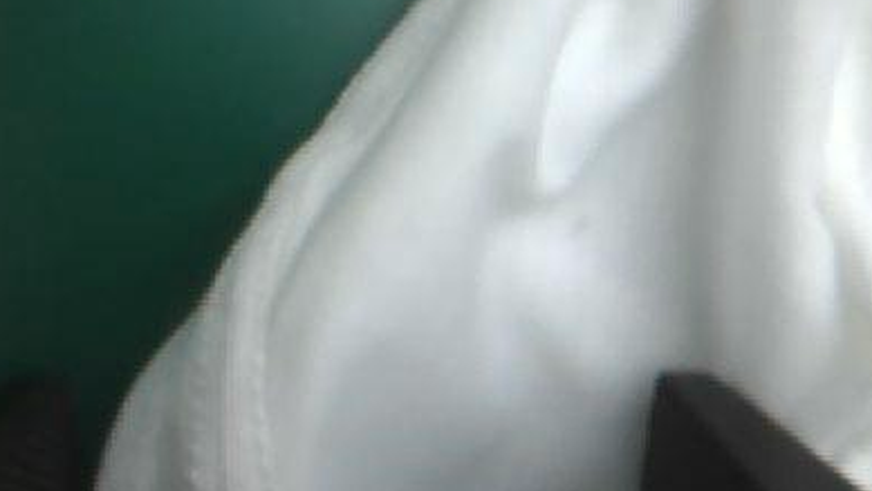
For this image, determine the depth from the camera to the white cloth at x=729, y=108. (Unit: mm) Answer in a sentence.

The white cloth at x=729, y=108 sits about 124 mm away.

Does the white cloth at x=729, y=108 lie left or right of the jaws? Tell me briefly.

My answer: right.

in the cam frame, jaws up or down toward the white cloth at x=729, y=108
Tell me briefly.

Looks like up.

